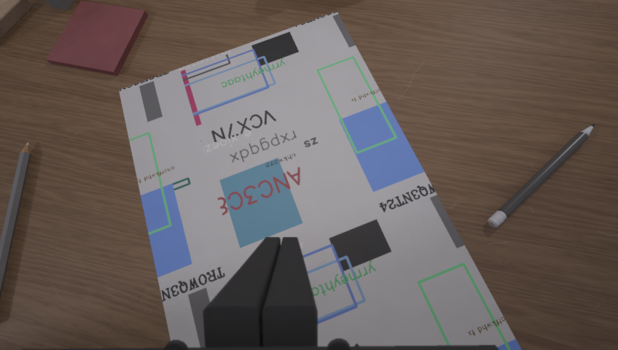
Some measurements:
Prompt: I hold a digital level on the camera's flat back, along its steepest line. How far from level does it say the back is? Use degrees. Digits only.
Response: 19

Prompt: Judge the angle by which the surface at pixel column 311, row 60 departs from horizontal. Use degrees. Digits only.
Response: 0

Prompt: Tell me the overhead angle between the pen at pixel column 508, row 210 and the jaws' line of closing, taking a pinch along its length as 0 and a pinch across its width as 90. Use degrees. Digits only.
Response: 40

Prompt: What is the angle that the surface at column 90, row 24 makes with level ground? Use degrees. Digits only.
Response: 0

